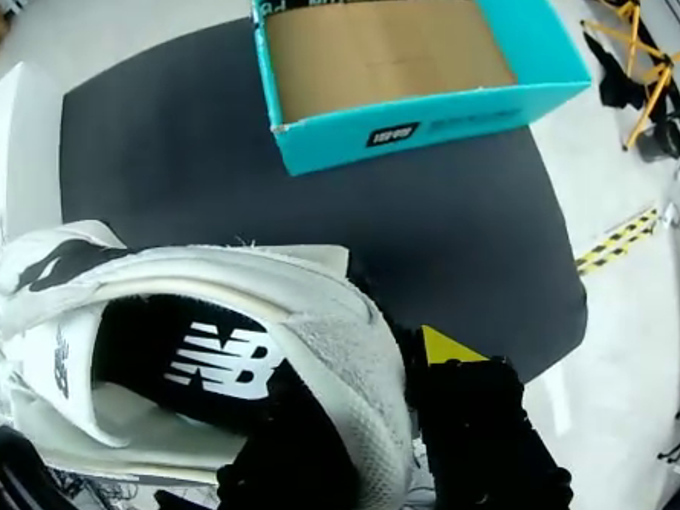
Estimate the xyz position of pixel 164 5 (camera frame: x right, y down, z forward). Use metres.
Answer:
(-1.029, -1.241, 1.148)

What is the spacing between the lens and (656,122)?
115.6 cm

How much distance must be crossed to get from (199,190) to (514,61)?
531mm

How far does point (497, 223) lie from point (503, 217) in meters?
0.015

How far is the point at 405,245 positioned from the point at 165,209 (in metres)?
0.334

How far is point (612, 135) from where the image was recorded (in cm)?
127.1

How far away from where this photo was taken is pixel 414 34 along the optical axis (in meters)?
0.418

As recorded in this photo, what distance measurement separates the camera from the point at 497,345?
425 mm

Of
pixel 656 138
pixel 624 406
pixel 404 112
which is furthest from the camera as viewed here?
pixel 624 406

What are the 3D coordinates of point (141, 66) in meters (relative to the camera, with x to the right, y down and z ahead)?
(-0.354, -0.292, 0.400)

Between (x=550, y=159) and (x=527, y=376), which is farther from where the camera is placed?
(x=550, y=159)

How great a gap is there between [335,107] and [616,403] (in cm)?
215.0

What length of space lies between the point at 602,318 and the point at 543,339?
52.19 inches

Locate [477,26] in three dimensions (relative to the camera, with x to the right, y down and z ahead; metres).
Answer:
(0.227, -0.399, 0.424)

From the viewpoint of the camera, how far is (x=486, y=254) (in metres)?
0.426

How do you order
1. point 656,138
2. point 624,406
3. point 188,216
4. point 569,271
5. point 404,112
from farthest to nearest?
point 624,406
point 656,138
point 569,271
point 188,216
point 404,112

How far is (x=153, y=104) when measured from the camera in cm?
40.2

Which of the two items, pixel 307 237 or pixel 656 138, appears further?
pixel 656 138

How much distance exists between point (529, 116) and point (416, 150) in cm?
18.1

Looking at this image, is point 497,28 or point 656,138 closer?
point 497,28

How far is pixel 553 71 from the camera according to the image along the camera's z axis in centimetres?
33.6

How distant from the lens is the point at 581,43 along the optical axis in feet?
4.196

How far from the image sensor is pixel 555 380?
123.3cm
